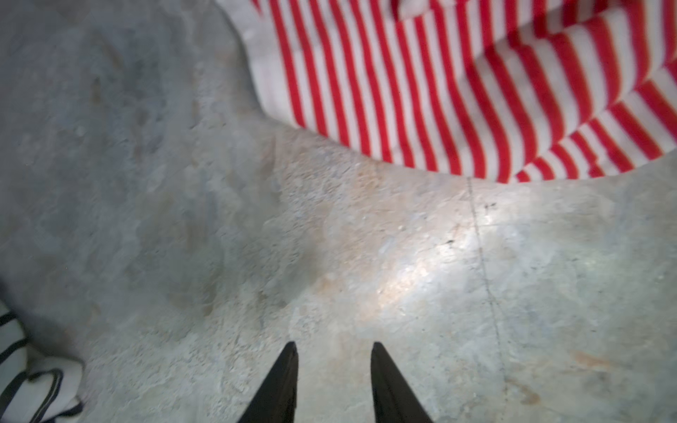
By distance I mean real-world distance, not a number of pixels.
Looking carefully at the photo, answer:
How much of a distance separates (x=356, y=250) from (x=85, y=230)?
0.536ft

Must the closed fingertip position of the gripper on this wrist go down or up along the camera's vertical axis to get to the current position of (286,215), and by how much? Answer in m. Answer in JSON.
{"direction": "up", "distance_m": 0.051}

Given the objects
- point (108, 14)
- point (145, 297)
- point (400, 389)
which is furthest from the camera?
point (145, 297)

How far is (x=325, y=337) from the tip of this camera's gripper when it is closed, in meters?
0.063

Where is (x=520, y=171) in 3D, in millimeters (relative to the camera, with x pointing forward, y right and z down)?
(133, 104, -23)

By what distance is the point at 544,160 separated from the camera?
132mm

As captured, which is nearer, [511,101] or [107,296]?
[511,101]

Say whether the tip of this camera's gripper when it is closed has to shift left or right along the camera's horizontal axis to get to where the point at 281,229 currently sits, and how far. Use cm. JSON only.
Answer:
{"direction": "left", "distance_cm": 3.1}

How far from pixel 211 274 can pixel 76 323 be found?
9.6 cm

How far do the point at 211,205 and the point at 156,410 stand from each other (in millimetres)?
143

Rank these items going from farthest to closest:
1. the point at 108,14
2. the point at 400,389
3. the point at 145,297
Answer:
the point at 145,297
the point at 108,14
the point at 400,389

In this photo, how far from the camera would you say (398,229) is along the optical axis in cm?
14.1

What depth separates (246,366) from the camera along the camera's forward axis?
0.157 metres

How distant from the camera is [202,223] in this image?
0.464ft

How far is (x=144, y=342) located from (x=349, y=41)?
211 millimetres

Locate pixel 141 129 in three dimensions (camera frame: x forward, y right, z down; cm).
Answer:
(13.3, -10.8, -4.5)

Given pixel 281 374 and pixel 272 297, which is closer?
pixel 281 374

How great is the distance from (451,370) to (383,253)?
0.089 metres

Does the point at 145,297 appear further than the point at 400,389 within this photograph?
Yes

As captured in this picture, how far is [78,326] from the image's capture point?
15.4 centimetres

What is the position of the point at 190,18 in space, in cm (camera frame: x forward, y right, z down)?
(12.3, -7.5, -9.6)

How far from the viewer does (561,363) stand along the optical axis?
154 millimetres

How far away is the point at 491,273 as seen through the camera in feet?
0.474

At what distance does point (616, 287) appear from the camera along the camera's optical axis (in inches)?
5.71

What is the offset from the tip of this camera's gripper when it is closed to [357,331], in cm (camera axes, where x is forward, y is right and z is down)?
(5.8, 1.5, 1.8)

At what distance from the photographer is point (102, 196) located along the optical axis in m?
0.139

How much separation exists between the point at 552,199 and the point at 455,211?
5.5cm
